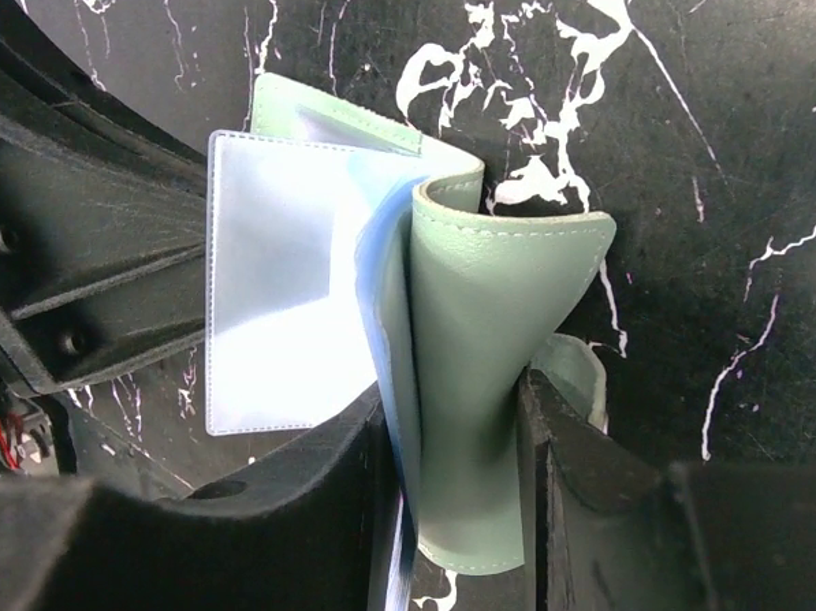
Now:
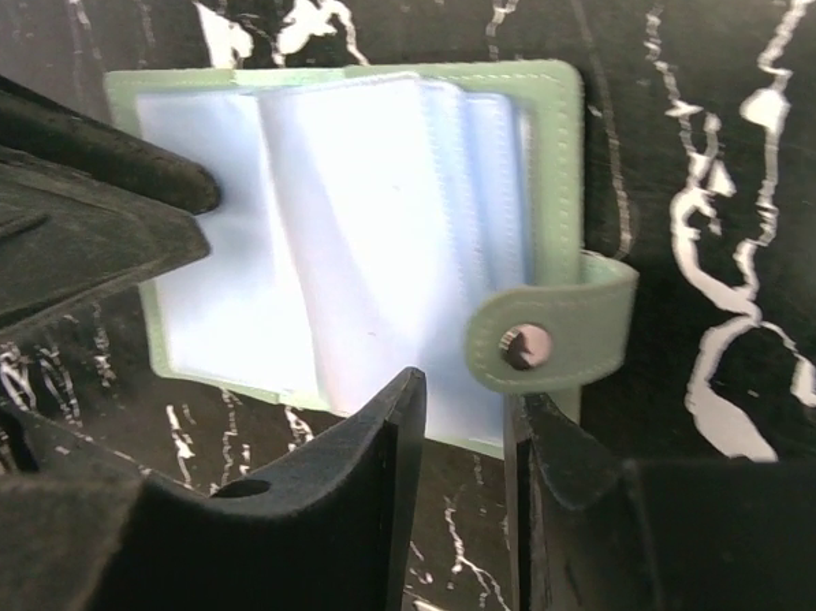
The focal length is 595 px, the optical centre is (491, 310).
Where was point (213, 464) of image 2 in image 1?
hidden
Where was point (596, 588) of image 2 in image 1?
on the gripper
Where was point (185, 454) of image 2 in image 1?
hidden
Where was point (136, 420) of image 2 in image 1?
[207, 456]
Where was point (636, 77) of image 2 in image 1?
out of view
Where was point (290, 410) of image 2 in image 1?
hidden
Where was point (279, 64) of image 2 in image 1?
[488, 209]
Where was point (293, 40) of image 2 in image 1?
[513, 194]
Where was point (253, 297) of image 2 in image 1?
hidden
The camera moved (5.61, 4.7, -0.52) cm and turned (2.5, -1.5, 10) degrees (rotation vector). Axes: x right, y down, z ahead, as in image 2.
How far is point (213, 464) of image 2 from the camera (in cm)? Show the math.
Same point in image 1: hidden, so can't triangulate
Depth by eye ≈ 24.9 cm
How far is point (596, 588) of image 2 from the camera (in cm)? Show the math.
Same point in image 1: it moves with the camera, so can't triangulate
Depth by eye ≈ 5.3 cm
